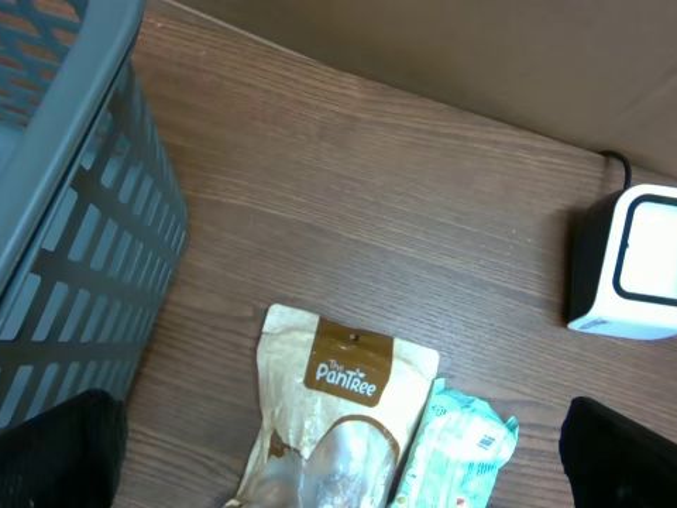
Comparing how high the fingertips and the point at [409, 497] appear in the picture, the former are higher.
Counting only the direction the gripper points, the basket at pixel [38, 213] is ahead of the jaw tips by 5.5 cm.
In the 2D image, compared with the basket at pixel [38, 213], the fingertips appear lower.
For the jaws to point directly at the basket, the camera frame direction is up.
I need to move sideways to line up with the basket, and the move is 8.8 cm to the left.
